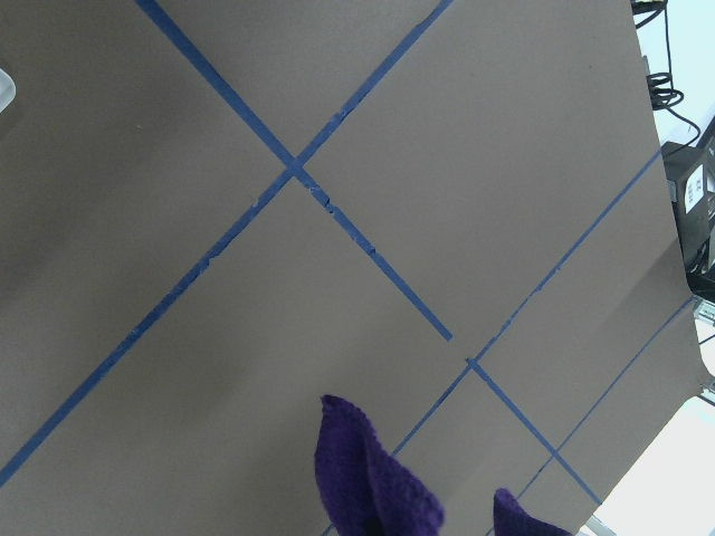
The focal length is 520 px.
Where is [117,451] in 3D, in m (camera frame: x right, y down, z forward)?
(-0.211, 0.159, 0.455)

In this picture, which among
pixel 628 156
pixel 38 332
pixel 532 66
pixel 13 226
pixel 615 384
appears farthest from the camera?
pixel 615 384

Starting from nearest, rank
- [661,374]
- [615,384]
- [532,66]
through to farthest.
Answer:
[532,66] < [615,384] < [661,374]

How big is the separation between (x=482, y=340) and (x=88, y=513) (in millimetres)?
478

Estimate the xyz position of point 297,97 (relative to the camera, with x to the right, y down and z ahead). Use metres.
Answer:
(-0.048, -0.137, 0.410)

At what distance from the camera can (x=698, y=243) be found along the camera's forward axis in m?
1.024

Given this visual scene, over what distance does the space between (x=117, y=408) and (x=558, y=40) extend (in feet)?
1.805

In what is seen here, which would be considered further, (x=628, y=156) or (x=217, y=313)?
(x=628, y=156)

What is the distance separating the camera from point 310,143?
1.419 ft

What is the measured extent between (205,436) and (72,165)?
0.920 feet

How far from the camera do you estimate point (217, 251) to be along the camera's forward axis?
427 mm

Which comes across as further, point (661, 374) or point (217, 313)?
point (661, 374)

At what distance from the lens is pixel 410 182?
1.667 feet

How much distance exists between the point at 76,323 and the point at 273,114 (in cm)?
21.7

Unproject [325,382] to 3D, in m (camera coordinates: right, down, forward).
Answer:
(-0.035, 0.120, 0.559)

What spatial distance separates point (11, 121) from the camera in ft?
1.040

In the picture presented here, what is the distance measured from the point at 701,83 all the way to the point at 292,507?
934 mm

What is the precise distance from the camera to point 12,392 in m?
0.384

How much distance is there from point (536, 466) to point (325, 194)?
0.733 m

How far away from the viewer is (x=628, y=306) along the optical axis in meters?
0.878

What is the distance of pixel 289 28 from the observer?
385 millimetres

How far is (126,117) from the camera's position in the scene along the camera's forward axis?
0.351 meters

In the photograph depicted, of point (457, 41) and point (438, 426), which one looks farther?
point (438, 426)
